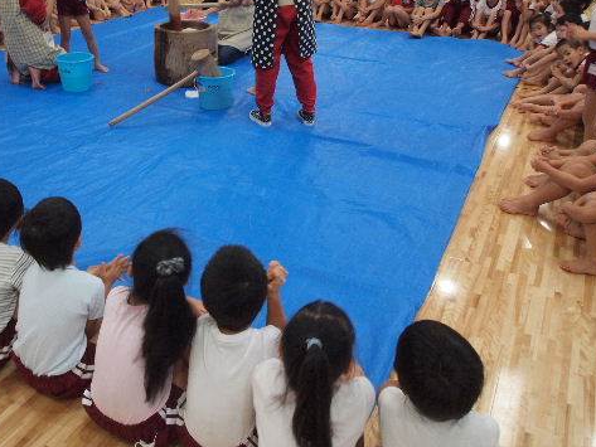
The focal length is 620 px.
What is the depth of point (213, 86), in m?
3.934
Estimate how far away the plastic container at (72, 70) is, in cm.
427.0
